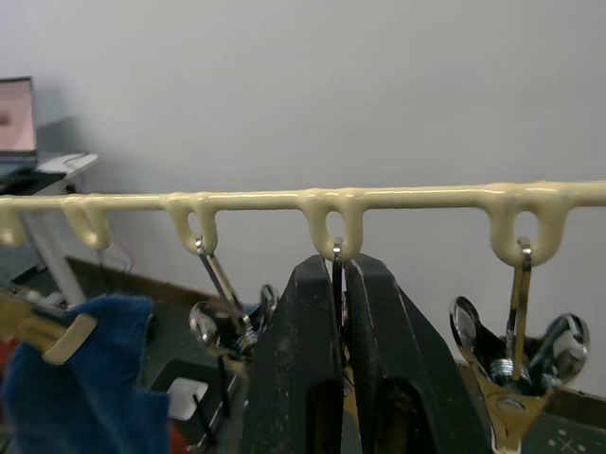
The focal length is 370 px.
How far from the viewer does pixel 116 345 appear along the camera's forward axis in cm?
19.5

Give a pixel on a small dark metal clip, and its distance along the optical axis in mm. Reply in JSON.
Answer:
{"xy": [337, 247], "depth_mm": 93}

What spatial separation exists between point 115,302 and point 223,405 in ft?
2.717

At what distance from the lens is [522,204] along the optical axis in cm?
8.6

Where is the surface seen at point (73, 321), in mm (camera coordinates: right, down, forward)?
(-124, 51, 196)

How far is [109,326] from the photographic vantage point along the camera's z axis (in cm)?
19.6

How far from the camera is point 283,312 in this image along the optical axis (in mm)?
71

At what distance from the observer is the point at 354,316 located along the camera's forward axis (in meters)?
0.076

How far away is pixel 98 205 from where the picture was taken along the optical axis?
0.394 ft

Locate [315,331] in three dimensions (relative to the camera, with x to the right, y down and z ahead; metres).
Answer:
(0.002, 0.019, 0.066)

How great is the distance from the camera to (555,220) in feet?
0.285

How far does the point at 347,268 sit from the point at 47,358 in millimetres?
184

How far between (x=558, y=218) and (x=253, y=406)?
80mm

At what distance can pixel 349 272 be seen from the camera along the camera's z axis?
84 mm
